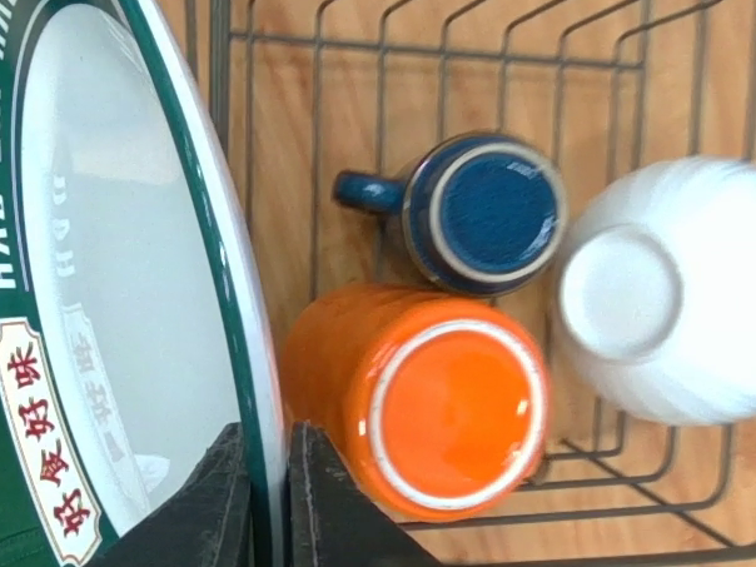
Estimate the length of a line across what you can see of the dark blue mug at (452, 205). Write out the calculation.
Actual span ≈ 5.8 cm
Edges: (435, 148), (480, 294)
Span in pixels = √((480 − 435)² + (294 − 148)²) = 153 px
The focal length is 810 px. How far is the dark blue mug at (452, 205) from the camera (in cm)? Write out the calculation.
Distance from the camera = focal length × actual span / span in pixels = 810 × 5.8 / 153 = 30.7 cm
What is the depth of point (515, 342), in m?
0.292
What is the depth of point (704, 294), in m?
0.309
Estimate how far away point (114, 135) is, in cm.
19.1
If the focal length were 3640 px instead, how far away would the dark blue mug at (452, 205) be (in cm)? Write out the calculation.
Distance from the camera = focal length × actual span / span in pixels = 3640 × 5.8 / 153 = 138.0 cm
